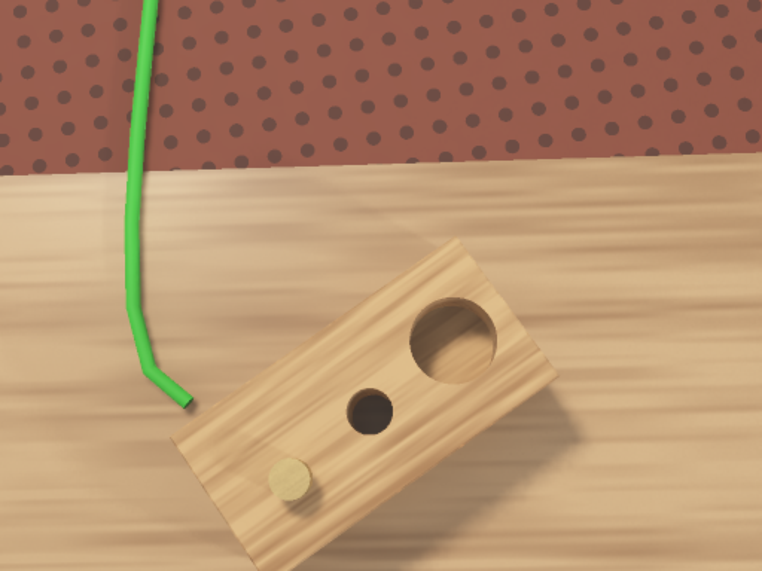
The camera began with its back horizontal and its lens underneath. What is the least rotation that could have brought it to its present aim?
10°
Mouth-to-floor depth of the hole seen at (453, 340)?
1.6 centimetres
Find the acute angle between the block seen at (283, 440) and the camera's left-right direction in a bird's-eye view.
35°
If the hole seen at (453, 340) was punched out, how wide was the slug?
2.3 centimetres
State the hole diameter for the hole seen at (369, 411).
1.2 centimetres
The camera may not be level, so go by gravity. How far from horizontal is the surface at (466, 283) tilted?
0°
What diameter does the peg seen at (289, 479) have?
1.1 centimetres
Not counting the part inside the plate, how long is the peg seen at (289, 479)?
0.8 centimetres
